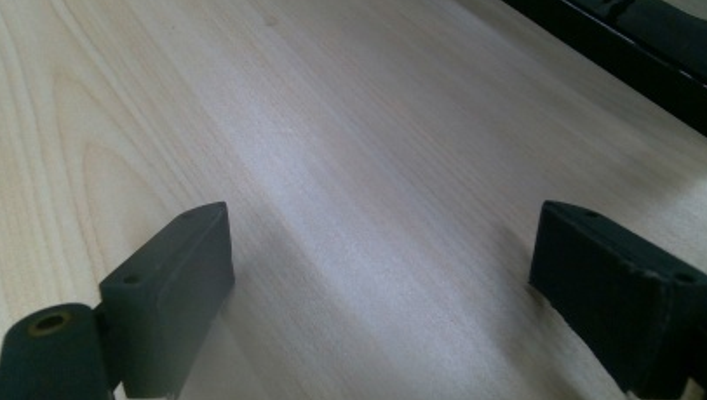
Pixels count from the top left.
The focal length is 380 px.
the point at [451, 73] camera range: 0.14 meters
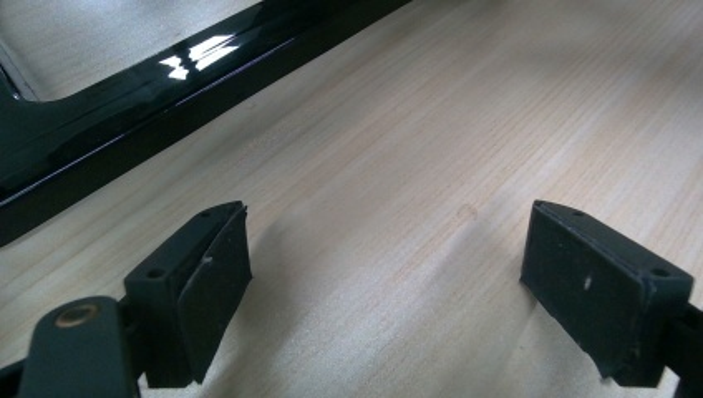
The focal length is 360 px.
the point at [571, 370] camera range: 0.09 meters
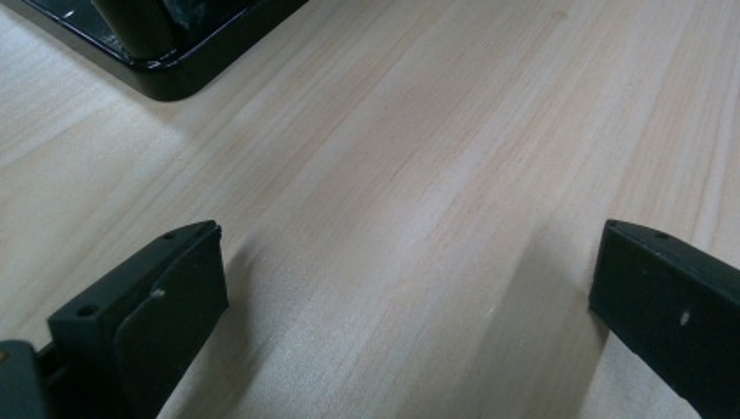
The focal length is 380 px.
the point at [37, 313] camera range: 0.09 meters
